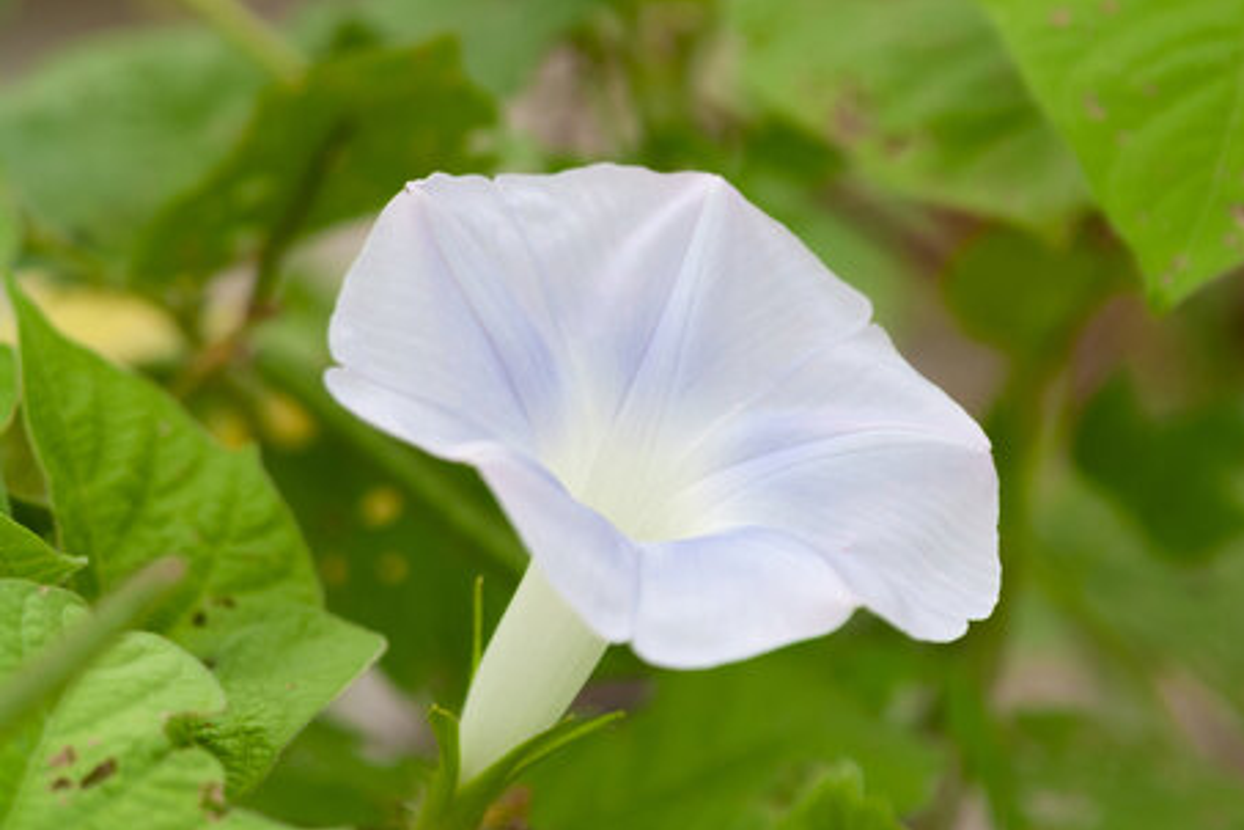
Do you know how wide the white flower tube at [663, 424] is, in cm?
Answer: 5.3 centimetres
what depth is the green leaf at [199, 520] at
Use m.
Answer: 0.214 metres
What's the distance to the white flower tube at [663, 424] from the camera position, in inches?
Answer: 8.2 inches
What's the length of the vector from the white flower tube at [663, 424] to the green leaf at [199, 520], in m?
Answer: 0.038 metres
